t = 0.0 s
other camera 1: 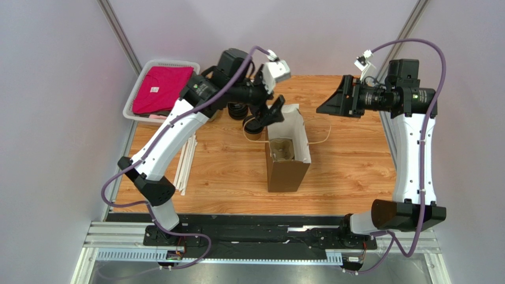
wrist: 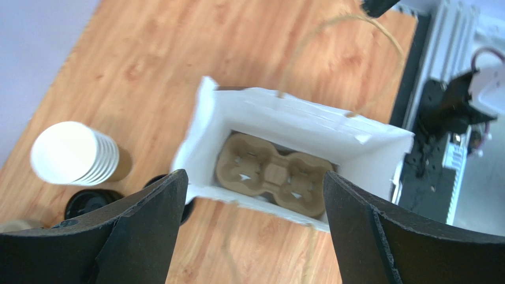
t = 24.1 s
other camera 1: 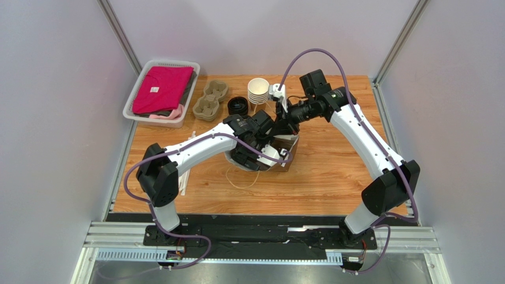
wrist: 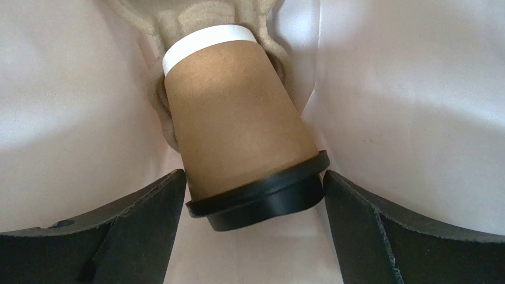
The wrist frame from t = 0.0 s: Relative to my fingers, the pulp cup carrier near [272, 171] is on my right.
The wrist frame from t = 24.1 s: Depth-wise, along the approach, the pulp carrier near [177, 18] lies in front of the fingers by 7.5 centimetres.
